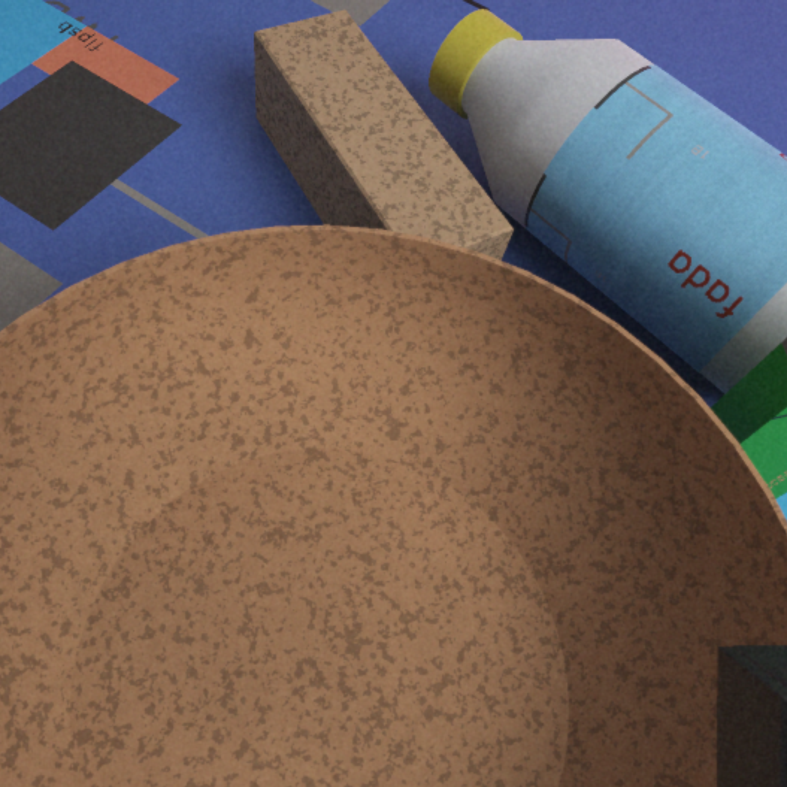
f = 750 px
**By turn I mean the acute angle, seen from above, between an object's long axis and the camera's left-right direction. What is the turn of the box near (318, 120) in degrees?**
About 61°.

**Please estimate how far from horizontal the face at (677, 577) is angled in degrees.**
About 57°.

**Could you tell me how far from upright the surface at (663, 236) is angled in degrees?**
About 31°.

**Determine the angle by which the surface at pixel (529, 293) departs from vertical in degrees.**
About 2°.

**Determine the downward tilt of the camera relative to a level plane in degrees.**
About 60°.

